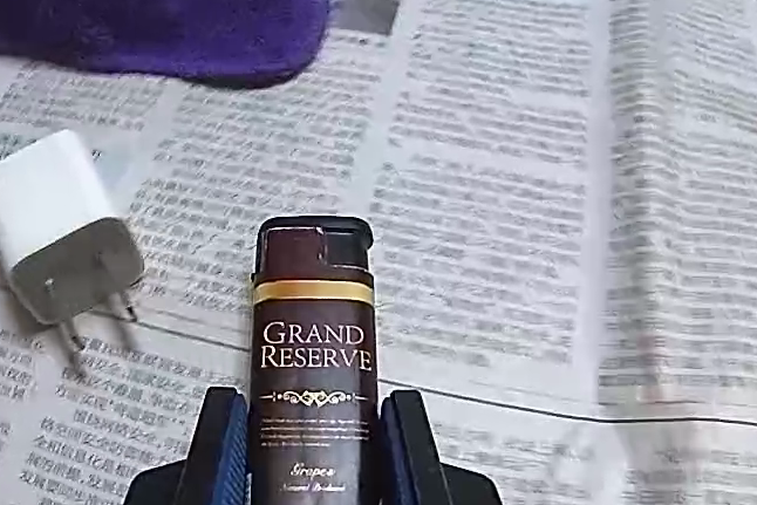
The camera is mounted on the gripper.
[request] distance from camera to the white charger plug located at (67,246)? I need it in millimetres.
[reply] It's 137 millimetres away.
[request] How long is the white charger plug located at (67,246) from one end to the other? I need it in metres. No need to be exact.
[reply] Roughly 0.04 metres at its longest.
